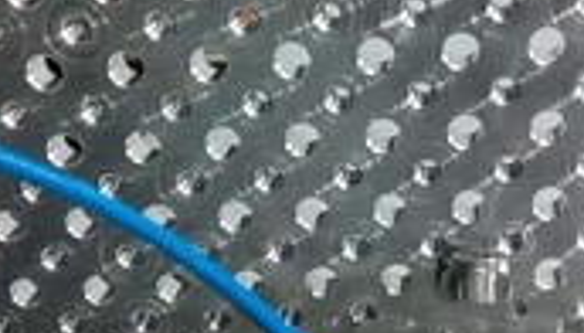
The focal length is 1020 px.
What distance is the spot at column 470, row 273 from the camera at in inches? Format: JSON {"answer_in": 9.5}
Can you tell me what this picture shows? A grey metal plate full of holes, with a blue cable or tube running across the lower left and a small shiny cylindrical piece at the lower right.
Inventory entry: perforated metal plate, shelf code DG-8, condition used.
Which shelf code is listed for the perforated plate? The shelf code listed is DG-8.
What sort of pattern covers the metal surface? It has regular rows of round holes, with larger and smaller ones alternating.
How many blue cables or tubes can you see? Just one.
